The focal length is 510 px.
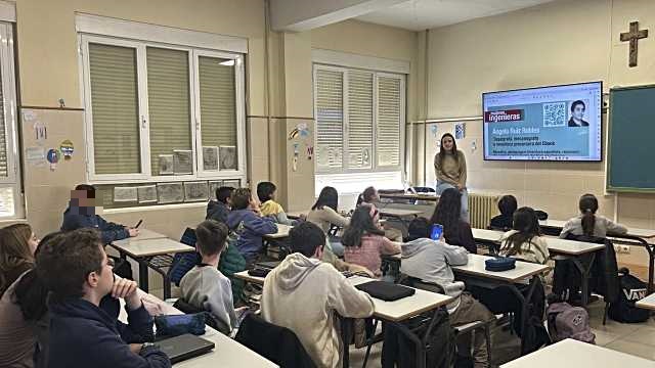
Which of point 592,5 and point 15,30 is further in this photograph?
point 592,5

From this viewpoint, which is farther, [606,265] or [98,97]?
[98,97]

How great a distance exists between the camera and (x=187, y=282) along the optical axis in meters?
2.50

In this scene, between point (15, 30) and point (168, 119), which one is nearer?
point (15, 30)

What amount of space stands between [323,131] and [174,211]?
2565mm

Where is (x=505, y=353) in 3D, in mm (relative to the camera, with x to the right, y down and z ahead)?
(1244, 1186, 3598)

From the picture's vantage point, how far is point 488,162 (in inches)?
292

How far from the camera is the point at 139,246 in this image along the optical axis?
13.8 feet

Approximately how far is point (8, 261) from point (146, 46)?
3.62 m

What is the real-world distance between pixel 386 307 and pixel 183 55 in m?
4.21

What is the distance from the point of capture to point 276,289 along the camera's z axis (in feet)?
7.80

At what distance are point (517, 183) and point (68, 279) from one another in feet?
21.6

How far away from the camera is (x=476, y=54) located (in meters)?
7.57

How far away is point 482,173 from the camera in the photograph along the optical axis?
7539 millimetres

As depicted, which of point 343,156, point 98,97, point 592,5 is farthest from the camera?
point 343,156

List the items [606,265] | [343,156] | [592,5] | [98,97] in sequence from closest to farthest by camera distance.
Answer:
[606,265] < [98,97] < [592,5] < [343,156]

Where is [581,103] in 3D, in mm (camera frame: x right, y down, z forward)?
(3083, -974, 6227)

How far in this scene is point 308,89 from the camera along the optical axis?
21.4 feet

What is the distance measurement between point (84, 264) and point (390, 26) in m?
7.03

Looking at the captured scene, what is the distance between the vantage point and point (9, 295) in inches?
77.2

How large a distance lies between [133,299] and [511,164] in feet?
20.5

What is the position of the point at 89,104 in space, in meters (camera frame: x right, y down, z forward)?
(-2.34, -0.78, 5.06)

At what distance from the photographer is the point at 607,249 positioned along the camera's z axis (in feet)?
13.7
